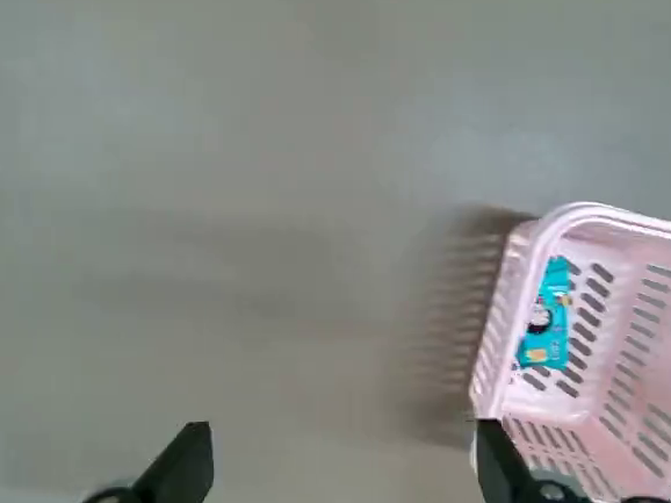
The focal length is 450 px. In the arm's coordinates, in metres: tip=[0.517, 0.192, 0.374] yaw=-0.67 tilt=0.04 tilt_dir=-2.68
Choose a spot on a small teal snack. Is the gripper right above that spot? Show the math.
Small teal snack: at (545, 317)
Spot straight below the gripper: (372, 264)
Gap right in the picture ≈ 0.189 m
Gap up in the picture ≈ -0.053 m
Picture right, in the arm's axes = (cos(yaw), sin(yaw)) = (cos(-0.67), sin(-0.67)) = (0.784, -0.621)
Picture up, in the arm's axes = (-sin(yaw), cos(yaw)) = (0.621, 0.784)
Move = gap right × picture right + gap up × picture up = 0.189 × (0.784, -0.621) + (-0.053) × (0.621, 0.784) = (0.115, -0.159) m
Goal = tip + move = (0.517, 0.192) + (0.115, -0.159) = (0.632, 0.033) m
Distance to move = √(0.115² + (-0.159)²) = 0.196 m
Lined up (within 0.02 m)? 0.196 ≥ 0.02, so no
